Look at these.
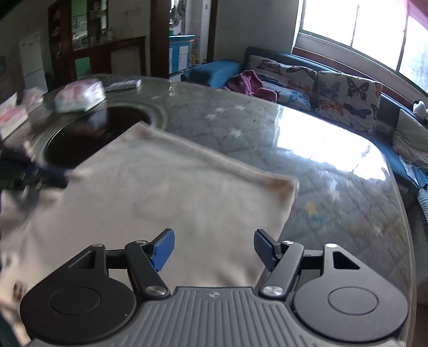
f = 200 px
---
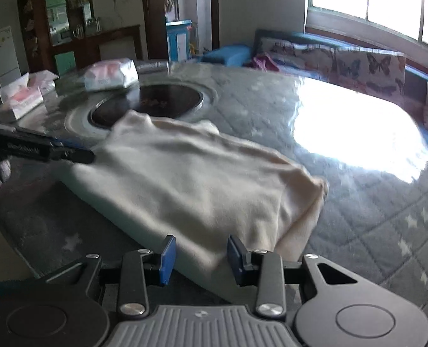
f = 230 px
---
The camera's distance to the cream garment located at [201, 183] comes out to 0.216 m.
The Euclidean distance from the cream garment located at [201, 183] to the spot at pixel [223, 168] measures 0.033 m.
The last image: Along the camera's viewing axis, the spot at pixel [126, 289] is 0.063 m out.
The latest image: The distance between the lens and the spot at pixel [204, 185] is 0.214 m.
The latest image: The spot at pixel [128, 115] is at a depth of 0.315 m.
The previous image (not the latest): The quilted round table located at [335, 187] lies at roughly 0.258 m from the camera.
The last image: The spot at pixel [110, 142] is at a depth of 0.279 m.
